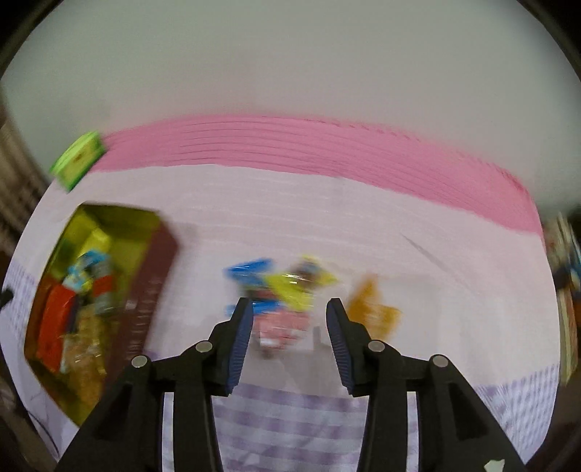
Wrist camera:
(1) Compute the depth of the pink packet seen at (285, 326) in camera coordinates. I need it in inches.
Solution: approximately 6.4 in
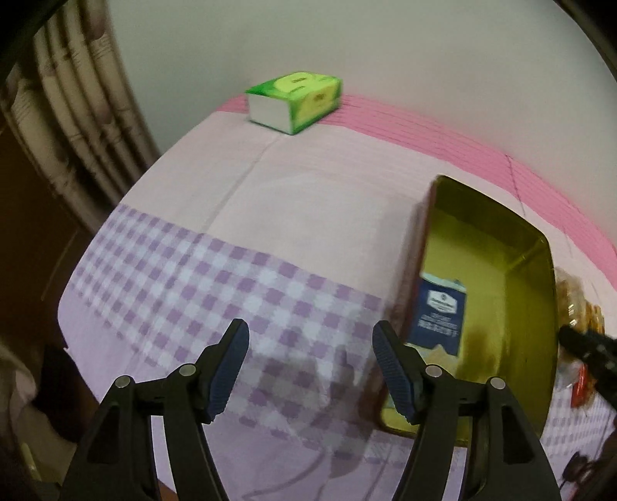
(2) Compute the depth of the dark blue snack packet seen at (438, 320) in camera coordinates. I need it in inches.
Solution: approximately 6.6 in
